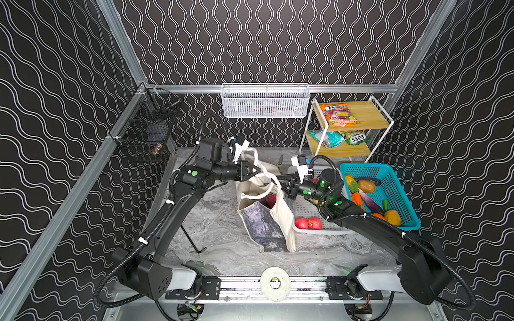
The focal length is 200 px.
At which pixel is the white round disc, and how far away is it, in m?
(273, 295), 0.742 m
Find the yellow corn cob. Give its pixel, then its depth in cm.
(350, 178), 102.1 cm
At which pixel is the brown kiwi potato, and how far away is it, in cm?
(369, 188), 100.0 cm
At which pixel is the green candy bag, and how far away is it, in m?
(355, 137), 1.019 m
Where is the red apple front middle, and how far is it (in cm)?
(314, 223), 86.7 cm
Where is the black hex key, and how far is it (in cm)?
(183, 227), 91.3 cm
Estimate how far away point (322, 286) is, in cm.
77.2
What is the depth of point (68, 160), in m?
0.57
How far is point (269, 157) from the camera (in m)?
1.18
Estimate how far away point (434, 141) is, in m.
0.75
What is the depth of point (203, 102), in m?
1.04
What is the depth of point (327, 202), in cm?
61.3
